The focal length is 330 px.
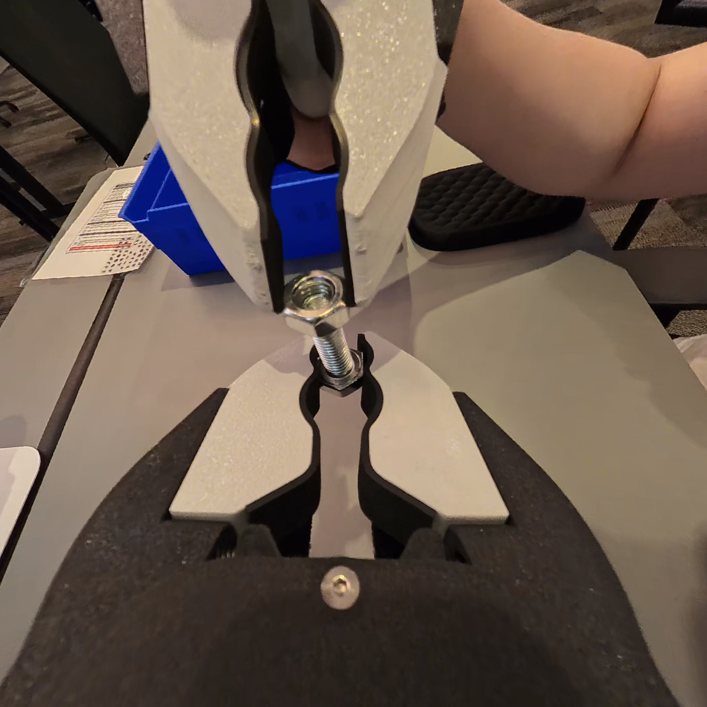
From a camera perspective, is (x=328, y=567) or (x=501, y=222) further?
(x=501, y=222)

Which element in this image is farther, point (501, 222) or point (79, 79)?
point (79, 79)

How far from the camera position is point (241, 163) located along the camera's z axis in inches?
2.95

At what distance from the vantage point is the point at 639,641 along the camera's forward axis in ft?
0.160

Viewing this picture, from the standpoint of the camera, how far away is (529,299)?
32.2 cm

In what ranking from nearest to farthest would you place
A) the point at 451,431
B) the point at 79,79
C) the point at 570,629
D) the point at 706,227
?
the point at 570,629 < the point at 451,431 < the point at 79,79 < the point at 706,227

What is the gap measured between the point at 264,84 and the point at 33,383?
18.54 inches

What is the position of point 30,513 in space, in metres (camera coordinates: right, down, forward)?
(-0.298, 0.148, 0.295)

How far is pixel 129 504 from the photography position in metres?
0.062

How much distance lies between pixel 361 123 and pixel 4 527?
436 millimetres

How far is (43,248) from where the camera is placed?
192.1cm

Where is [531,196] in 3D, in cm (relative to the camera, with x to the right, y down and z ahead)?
(18.8, -16.6, 35.6)

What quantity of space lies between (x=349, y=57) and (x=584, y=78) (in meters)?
0.231

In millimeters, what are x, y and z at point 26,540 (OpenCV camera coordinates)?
(-290, 166, 283)

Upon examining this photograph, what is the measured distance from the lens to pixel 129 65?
7.6cm

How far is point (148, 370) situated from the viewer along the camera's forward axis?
359mm

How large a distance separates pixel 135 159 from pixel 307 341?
878mm

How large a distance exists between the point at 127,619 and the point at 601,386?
0.322 meters

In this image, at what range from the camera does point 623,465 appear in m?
0.239

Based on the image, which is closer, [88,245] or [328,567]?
[328,567]

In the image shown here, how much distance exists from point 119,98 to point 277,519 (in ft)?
4.485

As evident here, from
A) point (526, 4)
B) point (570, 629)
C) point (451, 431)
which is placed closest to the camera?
point (570, 629)

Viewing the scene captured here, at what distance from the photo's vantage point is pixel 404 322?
0.332 m
